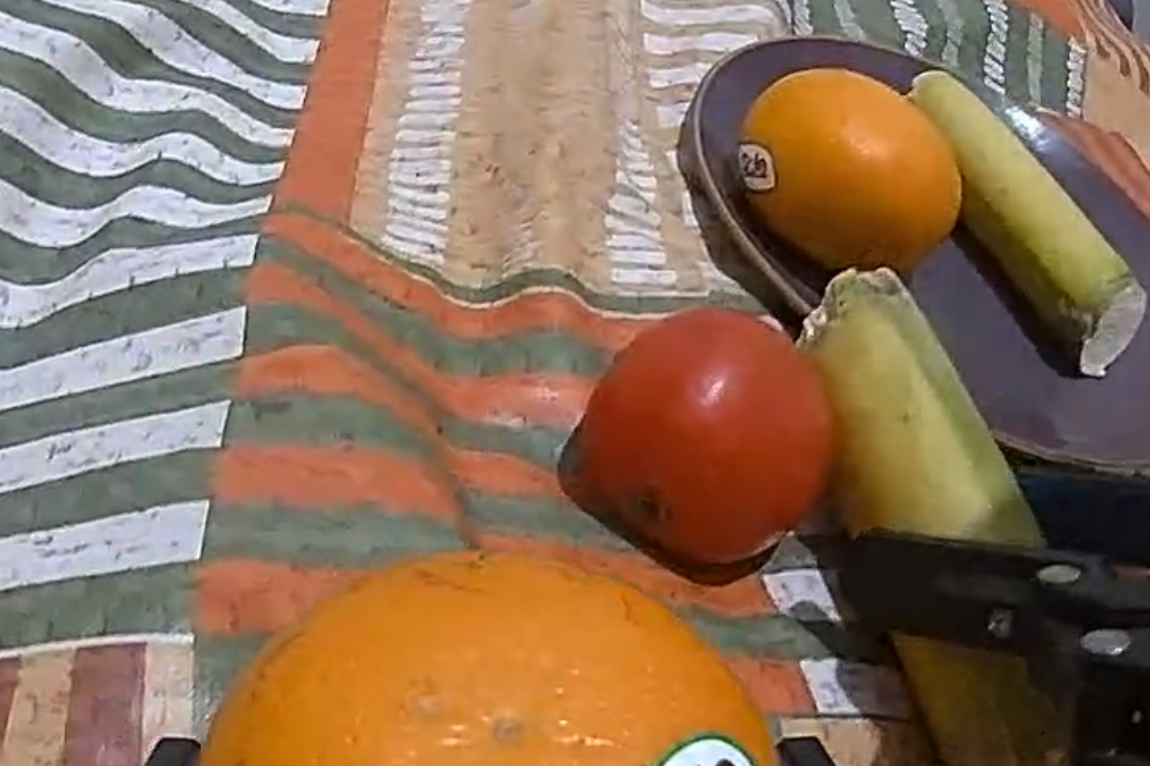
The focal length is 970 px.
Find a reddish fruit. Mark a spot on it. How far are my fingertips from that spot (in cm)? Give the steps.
Where the fingertips would meet: at (492, 757), depth ~ 13.1 cm
Reddish fruit: at (698, 450), depth ~ 17.4 cm
Ahead = object depth - fingertip depth = 17.4 - 13.1 = 4.3 cm
Right of the fingertips ~ 3.7 cm
Down from the fingertips ~ -4.5 cm
Total distance = sqrt(ahead**2 + right**2 + down**2) = sqrt(4.3**2 + 3.7**2 + (-4.5)**2) = 7.2 cm
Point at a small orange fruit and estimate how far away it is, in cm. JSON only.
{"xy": [848, 171], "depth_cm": 22.6}
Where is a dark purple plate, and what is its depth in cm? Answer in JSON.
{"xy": [1138, 415], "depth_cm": 24.4}
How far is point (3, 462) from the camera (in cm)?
17.5
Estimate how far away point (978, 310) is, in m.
0.253
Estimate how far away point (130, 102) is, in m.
0.231
